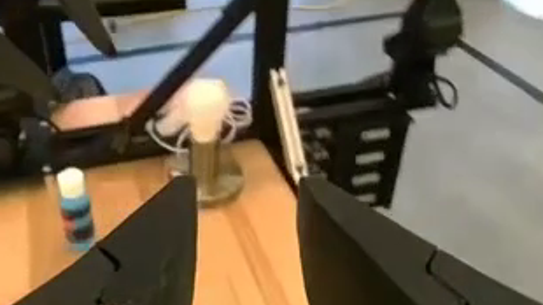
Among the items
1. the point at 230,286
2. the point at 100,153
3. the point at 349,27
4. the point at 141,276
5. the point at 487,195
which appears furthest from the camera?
the point at 349,27

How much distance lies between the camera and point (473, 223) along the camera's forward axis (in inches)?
77.92

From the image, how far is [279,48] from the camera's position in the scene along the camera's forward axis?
74.6 centimetres

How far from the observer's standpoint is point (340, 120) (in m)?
0.86

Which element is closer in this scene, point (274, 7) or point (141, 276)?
point (141, 276)

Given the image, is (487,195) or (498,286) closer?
(498,286)

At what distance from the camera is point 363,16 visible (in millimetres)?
3358

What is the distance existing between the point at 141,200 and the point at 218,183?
0.10m

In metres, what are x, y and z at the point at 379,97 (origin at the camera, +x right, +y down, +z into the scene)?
(0.165, -0.088, 0.912)

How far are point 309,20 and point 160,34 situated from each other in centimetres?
87.7

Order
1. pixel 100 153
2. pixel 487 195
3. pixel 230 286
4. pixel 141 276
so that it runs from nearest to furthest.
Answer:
pixel 141 276
pixel 230 286
pixel 100 153
pixel 487 195

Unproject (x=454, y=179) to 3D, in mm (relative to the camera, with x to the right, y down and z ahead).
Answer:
(645, 92, 2154)

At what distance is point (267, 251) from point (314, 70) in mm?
2220

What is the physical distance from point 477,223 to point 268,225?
1.45m

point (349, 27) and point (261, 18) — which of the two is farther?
point (349, 27)

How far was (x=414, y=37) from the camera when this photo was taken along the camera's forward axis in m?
0.84

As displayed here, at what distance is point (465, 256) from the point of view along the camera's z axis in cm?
184.9

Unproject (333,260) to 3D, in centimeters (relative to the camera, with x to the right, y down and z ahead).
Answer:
(0.9, 1.6, 8.8)

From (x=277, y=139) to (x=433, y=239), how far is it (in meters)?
1.23

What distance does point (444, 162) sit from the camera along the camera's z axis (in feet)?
7.35

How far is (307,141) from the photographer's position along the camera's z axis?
34.57 inches

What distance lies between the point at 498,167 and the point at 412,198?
1.331 ft

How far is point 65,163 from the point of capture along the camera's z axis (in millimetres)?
735
